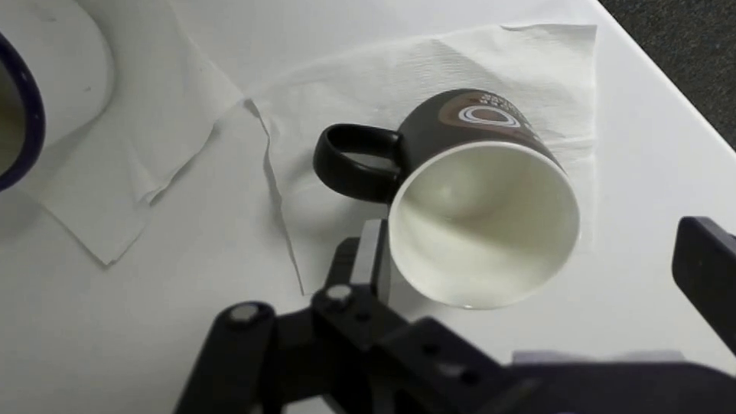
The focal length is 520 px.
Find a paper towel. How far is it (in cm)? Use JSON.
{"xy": [526, 63], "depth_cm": 29.7}
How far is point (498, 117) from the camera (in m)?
0.254
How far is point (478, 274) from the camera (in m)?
0.278
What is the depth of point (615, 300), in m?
0.372
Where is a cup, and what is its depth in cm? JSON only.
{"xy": [475, 190], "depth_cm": 32.6}
